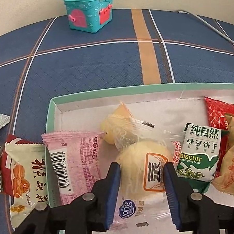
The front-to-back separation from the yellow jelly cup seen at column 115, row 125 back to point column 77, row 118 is 45 mm.
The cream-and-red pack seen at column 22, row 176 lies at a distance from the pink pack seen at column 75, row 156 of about 61 mm.
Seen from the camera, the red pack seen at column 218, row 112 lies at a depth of 184 mm.
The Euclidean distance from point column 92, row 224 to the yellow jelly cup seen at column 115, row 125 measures 97 mm.
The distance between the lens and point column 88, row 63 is 234 mm.
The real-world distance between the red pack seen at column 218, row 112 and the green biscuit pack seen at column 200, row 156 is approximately 84 mm.
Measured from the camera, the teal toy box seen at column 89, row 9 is 229 mm away.
